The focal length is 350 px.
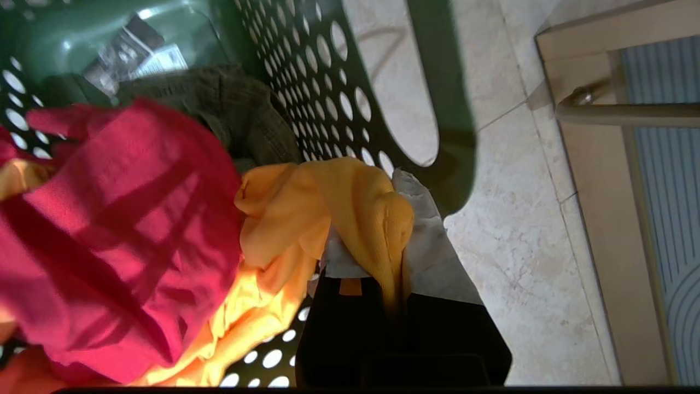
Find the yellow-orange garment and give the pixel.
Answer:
(350, 208)

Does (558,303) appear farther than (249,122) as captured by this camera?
Yes

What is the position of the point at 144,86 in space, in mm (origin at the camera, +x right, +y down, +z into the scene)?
(-241, -128, 408)

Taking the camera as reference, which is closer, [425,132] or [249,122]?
[249,122]

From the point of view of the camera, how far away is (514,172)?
59.7cm

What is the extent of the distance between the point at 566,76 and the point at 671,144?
0.165 m

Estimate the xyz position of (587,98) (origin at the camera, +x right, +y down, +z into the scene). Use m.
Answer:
(0.345, -0.142, 0.507)

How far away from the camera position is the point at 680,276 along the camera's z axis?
0.526 metres

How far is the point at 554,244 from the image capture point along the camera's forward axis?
2.157 ft

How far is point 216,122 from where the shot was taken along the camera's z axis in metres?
0.386

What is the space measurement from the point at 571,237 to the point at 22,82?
836mm

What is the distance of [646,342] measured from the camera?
655 millimetres

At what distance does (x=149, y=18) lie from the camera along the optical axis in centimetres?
39.4

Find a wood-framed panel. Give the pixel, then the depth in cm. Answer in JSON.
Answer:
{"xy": [602, 164], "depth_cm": 55.4}

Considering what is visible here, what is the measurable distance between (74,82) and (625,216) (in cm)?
79.1

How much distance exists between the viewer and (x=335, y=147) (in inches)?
12.05

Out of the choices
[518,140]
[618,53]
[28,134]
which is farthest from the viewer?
[518,140]

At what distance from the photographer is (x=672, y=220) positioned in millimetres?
495

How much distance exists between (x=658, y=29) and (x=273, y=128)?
1.431 feet
